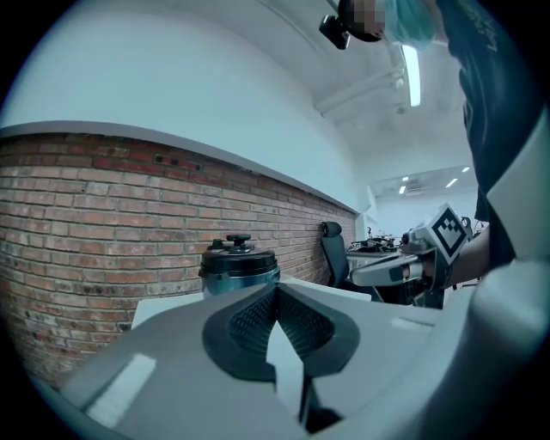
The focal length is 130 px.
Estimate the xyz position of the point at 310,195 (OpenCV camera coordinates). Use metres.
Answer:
(0.384, -0.253, 1.304)

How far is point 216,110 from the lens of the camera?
0.513m

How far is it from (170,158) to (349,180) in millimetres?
2452

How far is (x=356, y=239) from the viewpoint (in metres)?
2.510

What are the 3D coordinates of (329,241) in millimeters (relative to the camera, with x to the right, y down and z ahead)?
(580, 222, 1274)

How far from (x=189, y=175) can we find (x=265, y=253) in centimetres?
53.0

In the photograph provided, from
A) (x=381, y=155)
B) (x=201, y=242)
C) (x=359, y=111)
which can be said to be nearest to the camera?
(x=201, y=242)

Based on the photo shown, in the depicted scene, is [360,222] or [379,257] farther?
[360,222]

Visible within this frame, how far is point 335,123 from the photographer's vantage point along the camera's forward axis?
2009 millimetres

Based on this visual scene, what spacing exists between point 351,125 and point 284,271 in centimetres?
292.0

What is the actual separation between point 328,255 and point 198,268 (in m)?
1.085

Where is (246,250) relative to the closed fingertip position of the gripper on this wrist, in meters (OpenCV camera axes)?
(-0.092, 0.040, 0.273)

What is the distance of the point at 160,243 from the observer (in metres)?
0.447

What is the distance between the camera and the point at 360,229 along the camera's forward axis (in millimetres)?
2492

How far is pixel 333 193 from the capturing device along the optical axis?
1.395 meters

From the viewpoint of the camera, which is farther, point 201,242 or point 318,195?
point 318,195

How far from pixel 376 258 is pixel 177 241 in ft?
5.869

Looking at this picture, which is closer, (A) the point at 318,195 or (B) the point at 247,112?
(B) the point at 247,112

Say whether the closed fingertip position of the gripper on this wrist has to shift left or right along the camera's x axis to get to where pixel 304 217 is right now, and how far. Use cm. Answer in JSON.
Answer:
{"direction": "right", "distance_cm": 28.1}

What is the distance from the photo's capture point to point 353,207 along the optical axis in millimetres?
2072

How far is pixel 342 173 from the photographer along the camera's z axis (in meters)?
1.790

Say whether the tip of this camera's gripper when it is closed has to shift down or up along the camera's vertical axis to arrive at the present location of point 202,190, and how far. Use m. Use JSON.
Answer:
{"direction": "up", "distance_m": 0.202}

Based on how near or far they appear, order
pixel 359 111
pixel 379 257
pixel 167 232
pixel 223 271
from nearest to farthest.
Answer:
pixel 223 271 → pixel 167 232 → pixel 379 257 → pixel 359 111

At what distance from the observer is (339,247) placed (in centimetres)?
135.5

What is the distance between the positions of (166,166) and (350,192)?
2368mm

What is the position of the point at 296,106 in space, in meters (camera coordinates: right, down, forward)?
(0.231, -1.178, 1.074)

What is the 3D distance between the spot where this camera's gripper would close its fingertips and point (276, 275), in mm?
268
